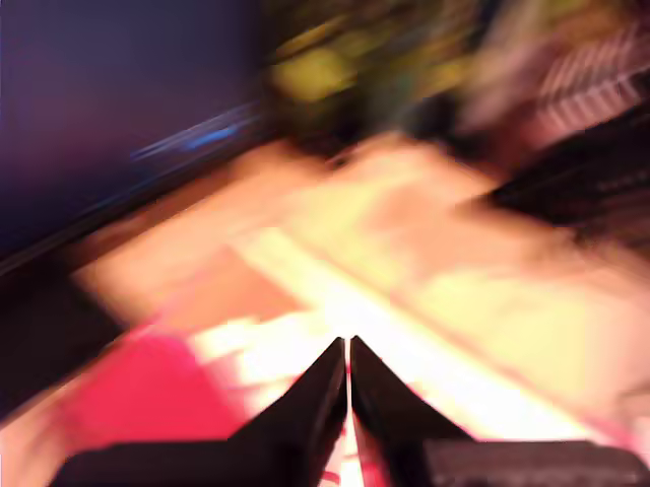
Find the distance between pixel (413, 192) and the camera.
66.9 centimeters
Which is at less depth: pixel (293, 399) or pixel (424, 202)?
pixel (293, 399)
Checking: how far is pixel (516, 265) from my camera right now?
62.7 centimeters
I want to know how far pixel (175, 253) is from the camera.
49.6 centimeters
